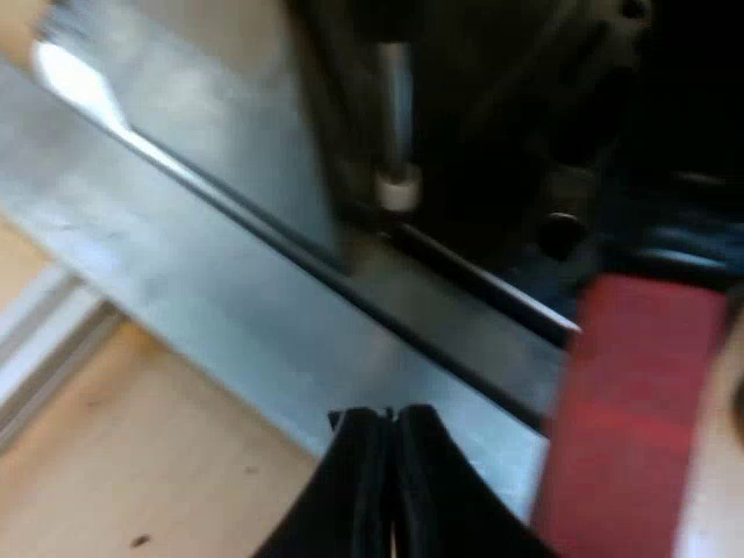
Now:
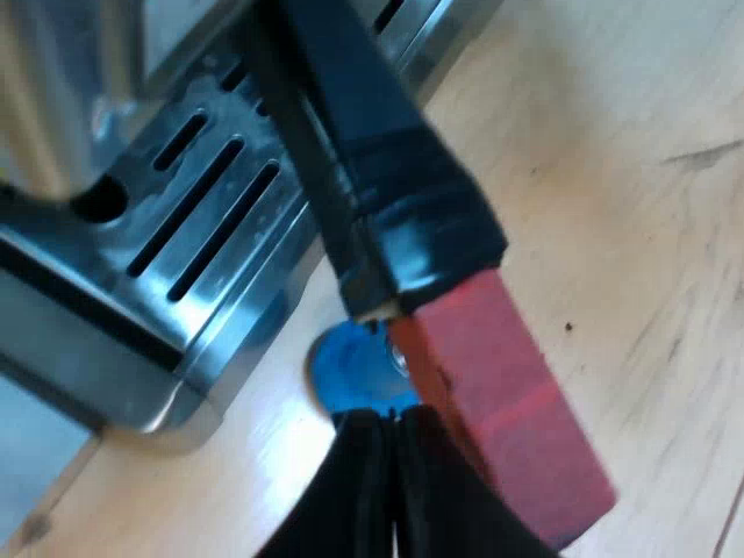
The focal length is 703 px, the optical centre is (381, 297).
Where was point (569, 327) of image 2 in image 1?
out of view
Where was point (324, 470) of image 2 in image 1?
on the gripper
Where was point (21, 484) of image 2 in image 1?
[537, 482]
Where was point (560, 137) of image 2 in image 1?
out of view
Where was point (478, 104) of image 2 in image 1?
out of view
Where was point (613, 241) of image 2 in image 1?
out of view
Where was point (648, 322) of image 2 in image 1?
out of view
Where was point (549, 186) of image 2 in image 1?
out of view
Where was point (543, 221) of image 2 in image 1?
out of view
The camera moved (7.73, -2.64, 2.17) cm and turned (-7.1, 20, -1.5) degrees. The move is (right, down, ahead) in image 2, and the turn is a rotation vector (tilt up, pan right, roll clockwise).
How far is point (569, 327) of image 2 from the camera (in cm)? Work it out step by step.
Match in image 1: out of view, so can't triangulate
Estimated depth: about 35.2 cm
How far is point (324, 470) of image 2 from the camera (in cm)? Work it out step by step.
Match in image 1: it moves with the camera, so can't triangulate
Estimated depth: about 9.3 cm
